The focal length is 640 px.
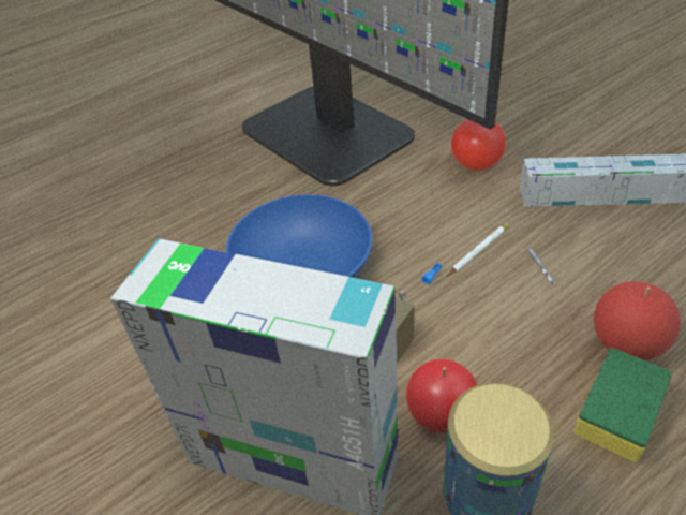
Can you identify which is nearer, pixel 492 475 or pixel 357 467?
pixel 492 475

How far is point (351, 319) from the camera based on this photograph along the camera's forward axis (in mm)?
391

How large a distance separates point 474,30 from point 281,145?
357 mm

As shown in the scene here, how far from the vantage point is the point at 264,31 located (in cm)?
119.1

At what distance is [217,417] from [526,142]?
0.598 meters

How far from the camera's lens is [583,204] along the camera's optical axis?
0.778m

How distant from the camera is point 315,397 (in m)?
0.418

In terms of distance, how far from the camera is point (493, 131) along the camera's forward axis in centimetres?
80.2

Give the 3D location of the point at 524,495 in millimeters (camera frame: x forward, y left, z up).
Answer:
(455, -130, -170)

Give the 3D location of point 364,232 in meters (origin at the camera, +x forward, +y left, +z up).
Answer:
(0.717, -0.025, 0.028)

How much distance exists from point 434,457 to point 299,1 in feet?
1.890

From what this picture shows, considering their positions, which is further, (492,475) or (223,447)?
(223,447)

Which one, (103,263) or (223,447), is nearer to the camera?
(223,447)

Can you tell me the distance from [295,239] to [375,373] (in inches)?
14.93

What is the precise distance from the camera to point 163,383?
0.478m

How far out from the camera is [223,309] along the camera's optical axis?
404 mm

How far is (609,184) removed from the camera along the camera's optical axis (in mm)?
754
